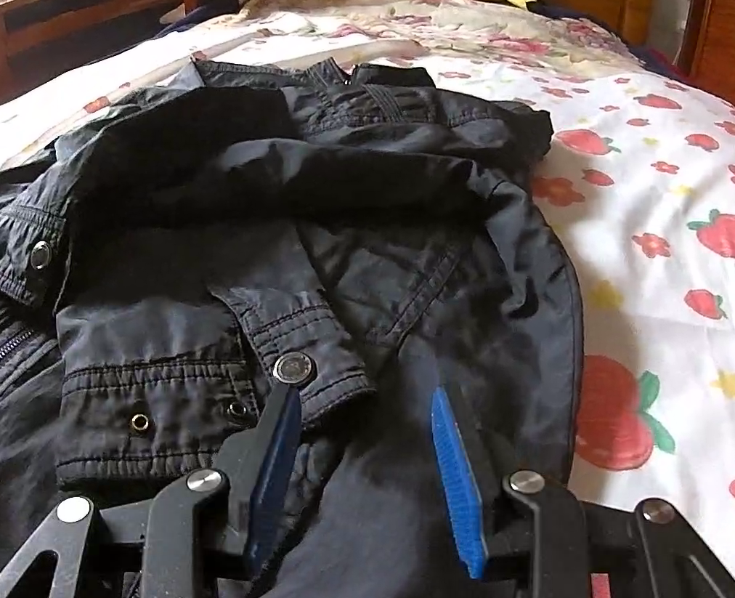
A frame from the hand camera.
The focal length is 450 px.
[request] How far away from the viewer does pixel (192, 106) sit in m? Just the number.
[reply] 0.270
[request] Find the distance between pixel (672, 207) and the camera. Give it in m. Just the number.
[reply] 0.335
[request] what is distance of pixel (649, 160) to the camera
Give it in m. Just the number.
[reply] 0.412
[request] How far into the scene is pixel (388, 70), counting from the camera in m? Just the number.
[reply] 0.487
